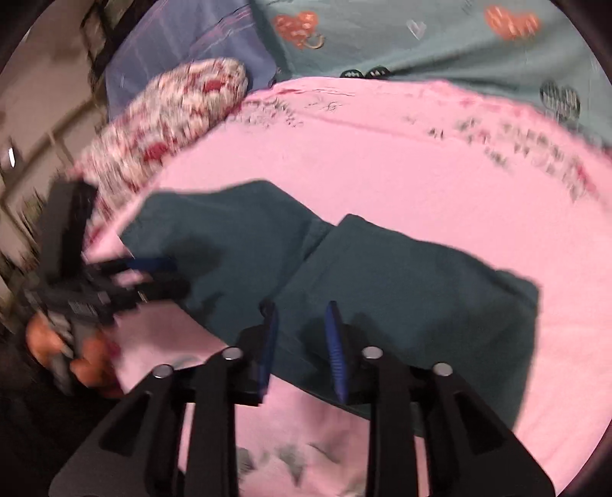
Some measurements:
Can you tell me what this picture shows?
A gripper's dark jaws reach toward a dark teal piece of fabric lying on a pink patterned bed cover, with another gripper held by a hand at the left.

How far from the camera would you say the surface at (321, 425) is in centimetres?
approximately 11.6 cm

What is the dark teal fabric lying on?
It is lying on a pink patterned cover.

how far away is the point seen at (402, 291) from the camera in this shot
Give it in centimetres.
approximately 14.7 cm

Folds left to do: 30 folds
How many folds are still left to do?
30 folds

